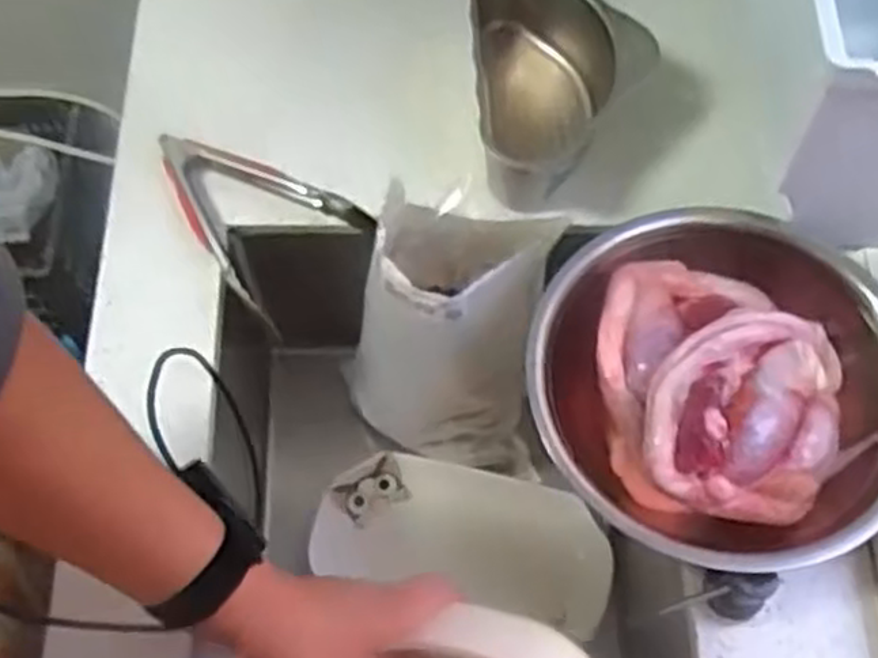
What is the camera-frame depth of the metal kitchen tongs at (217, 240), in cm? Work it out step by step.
Edge pixels: (162, 136), (289, 343)
True size across the line of sight: about 19.6 cm
Size in pixels = sqrt((289 - 162)^2 + (343 - 136)^2) = 243 px
Focal length: about 940 px
Distance = focal length * true size / size in pixels = 940 * 19.6 / 243 = 75.8 cm
